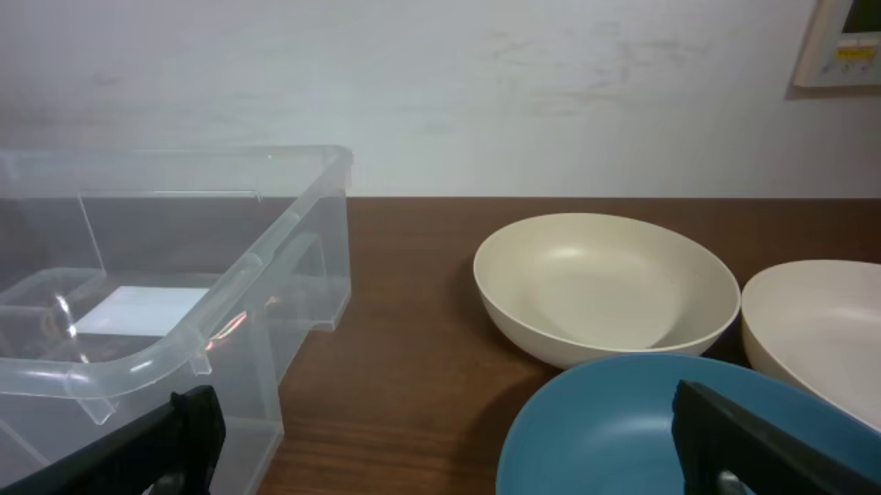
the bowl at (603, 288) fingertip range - 35.1 cm
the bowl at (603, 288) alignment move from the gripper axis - right by 15.2 cm / down by 13.4 cm
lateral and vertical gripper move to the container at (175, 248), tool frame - left by 26.4 cm / down by 11.6 cm
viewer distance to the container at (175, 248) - 44.5 cm
